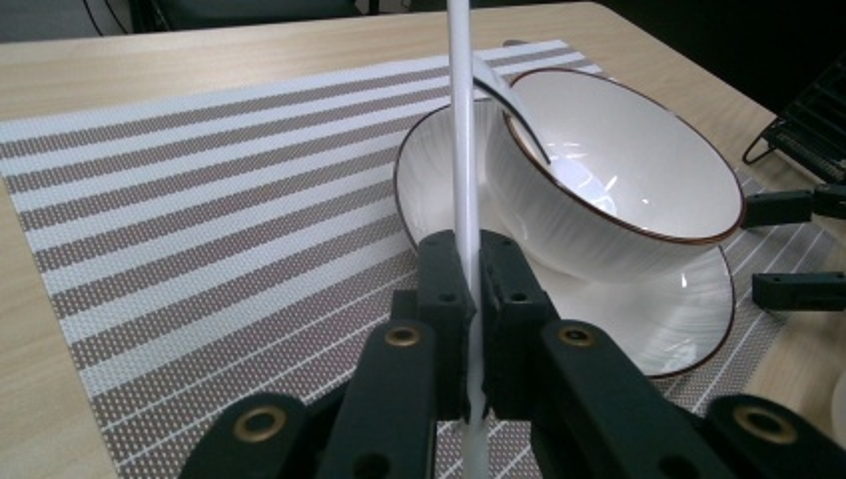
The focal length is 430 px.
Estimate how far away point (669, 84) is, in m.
0.454
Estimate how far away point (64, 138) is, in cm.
20.5
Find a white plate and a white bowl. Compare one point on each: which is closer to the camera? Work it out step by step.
White plate: at (665, 316), depth ≈ 21.8 cm
White bowl: at (583, 226), depth ≈ 15.9 cm
Comparison: 15.9 < 21.8
Closer: white bowl
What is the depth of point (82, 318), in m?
0.156
